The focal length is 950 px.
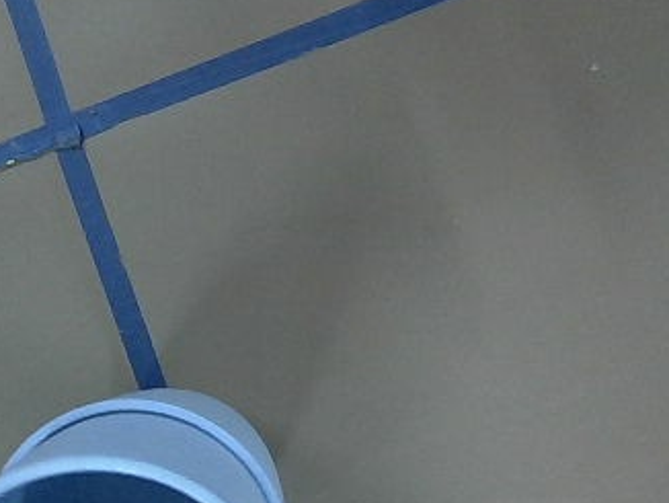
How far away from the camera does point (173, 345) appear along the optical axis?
33.7 cm

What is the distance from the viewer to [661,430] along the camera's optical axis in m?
0.339

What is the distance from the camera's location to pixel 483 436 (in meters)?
0.339

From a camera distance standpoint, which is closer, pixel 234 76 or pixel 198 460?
pixel 198 460

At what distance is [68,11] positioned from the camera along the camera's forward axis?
12.94 inches

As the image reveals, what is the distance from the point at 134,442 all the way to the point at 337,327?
0.385ft

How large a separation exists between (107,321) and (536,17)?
18.0 cm

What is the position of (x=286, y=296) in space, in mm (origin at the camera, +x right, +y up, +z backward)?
(-17, -16, -336)

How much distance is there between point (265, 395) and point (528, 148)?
0.407 feet

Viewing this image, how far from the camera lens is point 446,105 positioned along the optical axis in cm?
33.3

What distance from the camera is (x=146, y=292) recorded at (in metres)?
0.336

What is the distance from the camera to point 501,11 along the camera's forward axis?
33.1 centimetres

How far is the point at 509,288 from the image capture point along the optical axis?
33.6 cm

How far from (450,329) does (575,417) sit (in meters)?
0.052

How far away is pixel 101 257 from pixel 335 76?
10.4 centimetres

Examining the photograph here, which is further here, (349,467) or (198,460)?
(349,467)

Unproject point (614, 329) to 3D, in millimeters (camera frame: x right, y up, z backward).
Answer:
(95, -27, -337)

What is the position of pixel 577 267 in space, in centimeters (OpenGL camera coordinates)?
(8.2, -0.6, -33.6)

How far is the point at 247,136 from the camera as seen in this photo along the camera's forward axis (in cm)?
33.2

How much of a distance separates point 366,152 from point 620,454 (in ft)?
0.446
